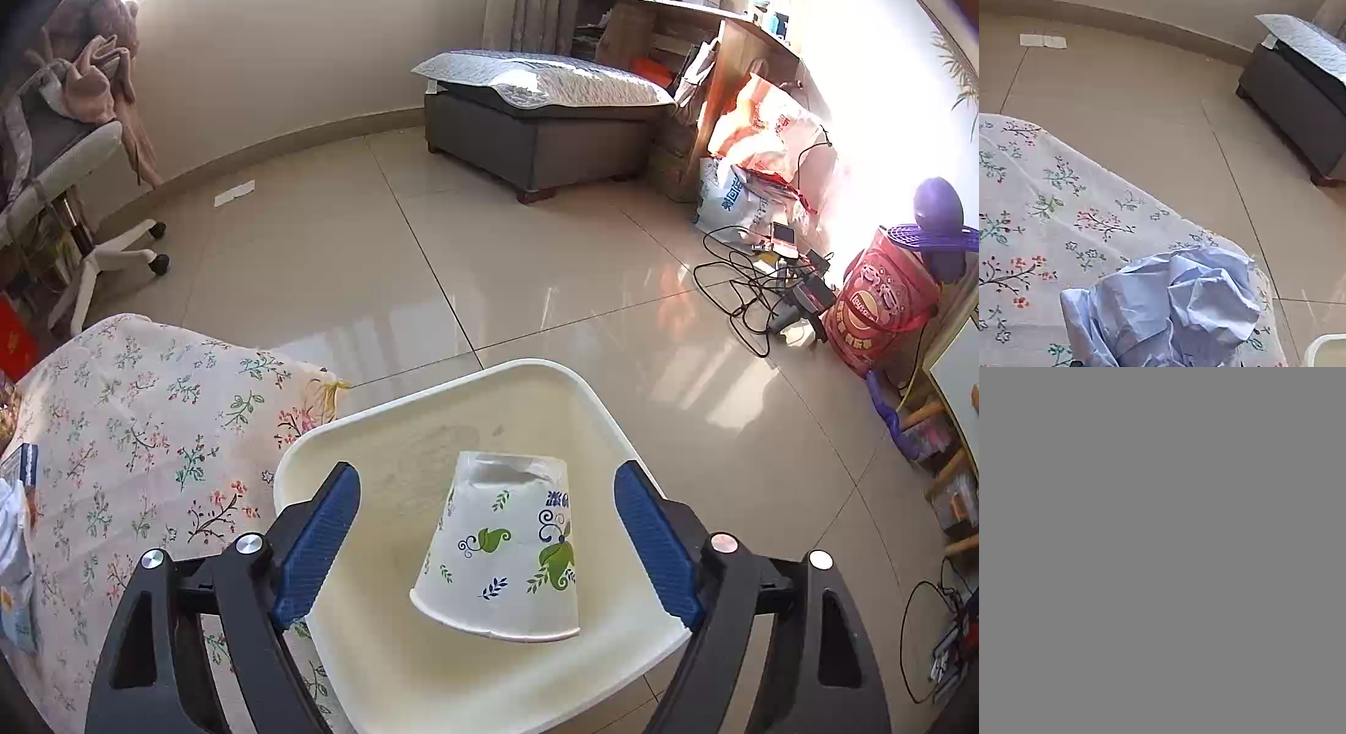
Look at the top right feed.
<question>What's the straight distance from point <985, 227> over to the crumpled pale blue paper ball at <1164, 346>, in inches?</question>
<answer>About 9.3 inches apart.</answer>
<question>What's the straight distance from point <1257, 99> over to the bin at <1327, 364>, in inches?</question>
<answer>About 45.5 inches apart.</answer>
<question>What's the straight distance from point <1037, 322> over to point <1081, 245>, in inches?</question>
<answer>About 3.3 inches apart.</answer>
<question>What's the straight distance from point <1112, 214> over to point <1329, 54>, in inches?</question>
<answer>About 38.5 inches apart.</answer>
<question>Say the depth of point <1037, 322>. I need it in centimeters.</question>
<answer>It's about 23.7 centimeters away.</answer>
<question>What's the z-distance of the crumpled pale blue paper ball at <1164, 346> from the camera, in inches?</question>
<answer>Its depth is about 3.9 inches.</answer>
